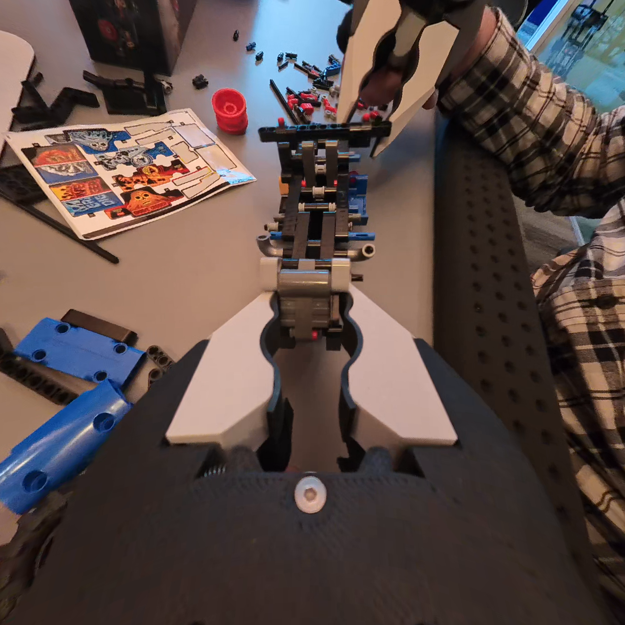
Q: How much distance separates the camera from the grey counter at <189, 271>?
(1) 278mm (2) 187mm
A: (2)
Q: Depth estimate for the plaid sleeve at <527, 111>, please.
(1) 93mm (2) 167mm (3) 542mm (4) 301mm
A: (4)
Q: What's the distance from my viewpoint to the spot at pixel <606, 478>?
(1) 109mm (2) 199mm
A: (2)
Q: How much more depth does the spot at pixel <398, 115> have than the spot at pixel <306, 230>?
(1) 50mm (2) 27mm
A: (1)
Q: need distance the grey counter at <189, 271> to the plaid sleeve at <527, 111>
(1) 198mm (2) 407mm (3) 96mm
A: (2)
